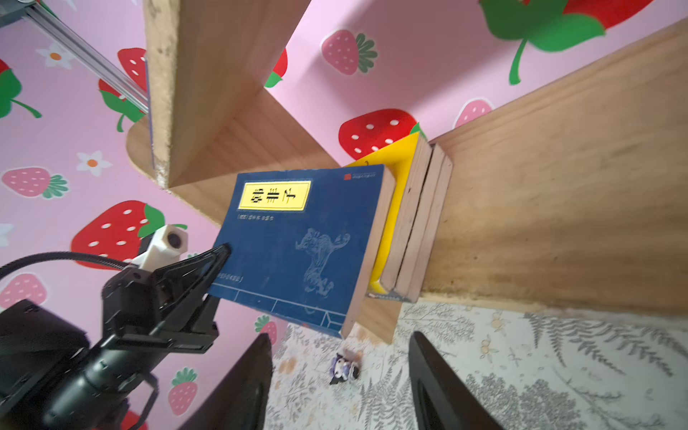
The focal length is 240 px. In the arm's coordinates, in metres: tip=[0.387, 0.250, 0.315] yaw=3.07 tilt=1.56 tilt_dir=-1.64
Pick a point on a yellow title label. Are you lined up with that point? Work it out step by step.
Yellow title label: at (263, 196)
Where the gripper would land if it went straight down: (451, 429)
Error right in the image: about -0.072 m
Error up in the image: about 0.177 m
Image right, in the arm's axes = (cos(yaw), sin(yaw)) = (cos(3.07), sin(3.07)) = (-0.997, 0.072)
Image up, in the arm's axes = (-sin(yaw), cos(yaw)) = (-0.072, -0.997)
Move = error right * image right + error up * image up = -0.072 * (-0.997, 0.072) + 0.177 * (-0.072, -0.997) = (0.059, -0.182) m
Goal = tip + move = (0.387, 0.250) + (0.059, -0.182) = (0.446, 0.068) m
Length of the move = sqrt(0.059^2 + (-0.182)^2) = 0.191 m
Lined up (within 0.02 m)? 0.191 >= 0.02, so no
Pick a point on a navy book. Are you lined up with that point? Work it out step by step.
Navy book: at (304, 220)
Where the gripper would land if it went straight down: (451, 429)
Error right in the image: about -0.034 m
Error up in the image: about 0.128 m
Image right, in the arm's axes = (cos(yaw), sin(yaw)) = (cos(3.07), sin(3.07)) = (-0.997, 0.072)
Image up, in the arm's axes = (-sin(yaw), cos(yaw)) = (-0.072, -0.997)
Move = error right * image right + error up * image up = -0.034 * (-0.997, 0.072) + 0.128 * (-0.072, -0.997) = (0.025, -0.130) m
Goal = tip + move = (0.387, 0.250) + (0.025, -0.130) = (0.412, 0.120) m
Length of the move = sqrt(0.025^2 + (-0.130)^2) = 0.132 m
Lined up (within 0.02 m)? 0.132 >= 0.02, so no
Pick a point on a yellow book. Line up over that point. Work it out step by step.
Yellow book: at (405, 157)
Where the gripper would land if it went straight down: (451, 429)
Error right in the image: about 0.063 m, ignoring height (the point only appears left of the landing spot because of the viewpoint)
Error up in the image: about 0.156 m
Image right, in the arm's axes = (cos(yaw), sin(yaw)) = (cos(3.07), sin(3.07)) = (-0.997, 0.072)
Image up, in the arm's axes = (-sin(yaw), cos(yaw)) = (-0.072, -0.997)
Move = error right * image right + error up * image up = 0.063 * (-0.997, 0.072) + 0.156 * (-0.072, -0.997) = (-0.074, -0.151) m
Goal = tip + move = (0.387, 0.250) + (-0.074, -0.151) = (0.313, 0.099) m
Length of the move = sqrt((-0.074)^2 + (-0.151)^2) = 0.168 m
Already lined up (within 0.02 m)? 0.168 >= 0.02, so no
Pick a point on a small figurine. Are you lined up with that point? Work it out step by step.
Small figurine: at (345, 369)
Where the gripper would land if it went straight down: (451, 429)
Error right in the image: about -0.232 m
Error up in the image: about 0.203 m
Image right, in the arm's axes = (cos(yaw), sin(yaw)) = (cos(3.07), sin(3.07)) = (-0.997, 0.072)
Image up, in the arm's axes = (-sin(yaw), cos(yaw)) = (-0.072, -0.997)
Move = error right * image right + error up * image up = -0.232 * (-0.997, 0.072) + 0.203 * (-0.072, -0.997) = (0.217, -0.219) m
Goal = tip + move = (0.387, 0.250) + (0.217, -0.219) = (0.604, 0.031) m
Length of the move = sqrt(0.217^2 + (-0.219)^2) = 0.308 m
Lined up (within 0.02 m)? 0.308 >= 0.02, so no
